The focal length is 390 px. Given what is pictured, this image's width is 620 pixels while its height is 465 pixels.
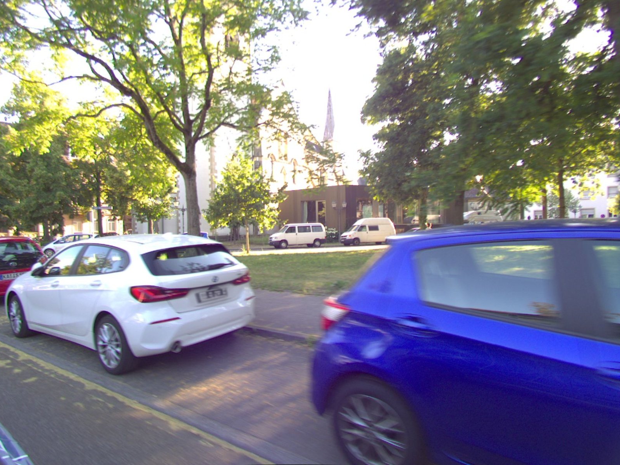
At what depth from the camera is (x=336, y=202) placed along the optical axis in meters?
38.9

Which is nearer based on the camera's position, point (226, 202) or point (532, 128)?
point (532, 128)

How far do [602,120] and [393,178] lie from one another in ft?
36.9

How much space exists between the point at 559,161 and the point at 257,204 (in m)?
14.3

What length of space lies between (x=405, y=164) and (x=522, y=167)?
36.3 ft

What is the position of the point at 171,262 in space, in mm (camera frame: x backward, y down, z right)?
(-4181, 325, -1517)

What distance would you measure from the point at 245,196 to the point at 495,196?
130 ft

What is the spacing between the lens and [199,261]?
14.5 ft

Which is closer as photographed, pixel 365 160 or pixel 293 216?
pixel 365 160

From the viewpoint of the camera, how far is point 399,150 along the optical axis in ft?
61.9

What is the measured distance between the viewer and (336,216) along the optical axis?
3889 centimetres

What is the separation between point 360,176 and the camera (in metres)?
27.9

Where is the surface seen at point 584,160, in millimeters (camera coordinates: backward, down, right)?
(-29843, -5251, 20544)

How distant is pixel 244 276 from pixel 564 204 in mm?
24878

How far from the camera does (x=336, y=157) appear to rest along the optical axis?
1506cm

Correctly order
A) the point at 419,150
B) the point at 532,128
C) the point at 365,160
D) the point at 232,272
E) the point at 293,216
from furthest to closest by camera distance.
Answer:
the point at 293,216 → the point at 365,160 → the point at 419,150 → the point at 532,128 → the point at 232,272

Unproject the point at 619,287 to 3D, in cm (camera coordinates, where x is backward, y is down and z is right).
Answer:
(-171, 23, 133)

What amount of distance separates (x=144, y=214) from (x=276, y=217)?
14568mm

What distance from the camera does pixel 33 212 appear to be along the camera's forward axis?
94.4ft

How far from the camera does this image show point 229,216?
22.4m

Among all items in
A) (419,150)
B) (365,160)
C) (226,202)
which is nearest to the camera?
(419,150)

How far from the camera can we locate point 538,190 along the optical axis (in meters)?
14.4

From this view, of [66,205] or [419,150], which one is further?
[66,205]
